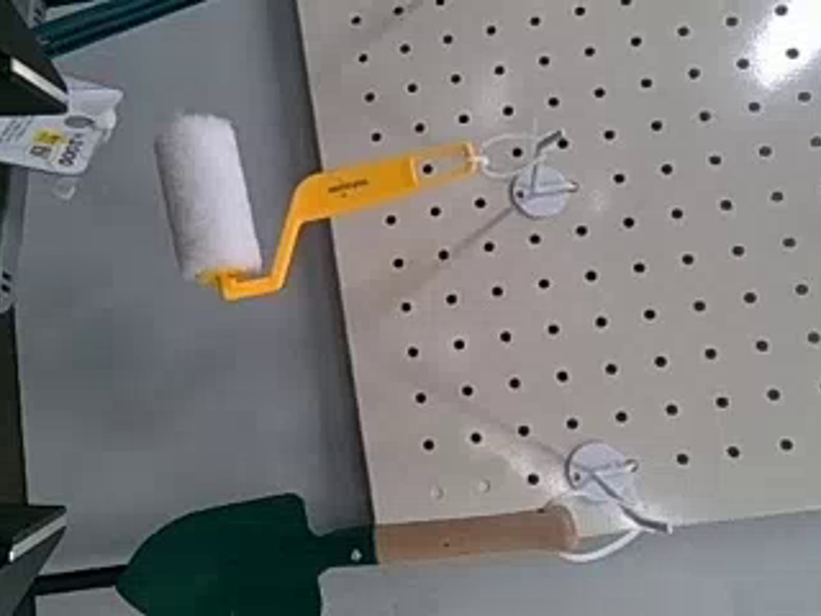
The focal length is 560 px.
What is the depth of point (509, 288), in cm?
34.9
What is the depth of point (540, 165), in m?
0.354
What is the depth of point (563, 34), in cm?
36.2
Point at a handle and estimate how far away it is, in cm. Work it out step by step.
Location: (529, 532)
Opposite edges: (375, 541), (572, 528)
Size in pixels = √((572 − 375)² + (541 − 528)²) = 197 px
Real size ≈ 8.7 cm
Distance from the camera = focal length × real size ÷ size in pixels = 560 × 8.7 ÷ 197 = 24.7 cm
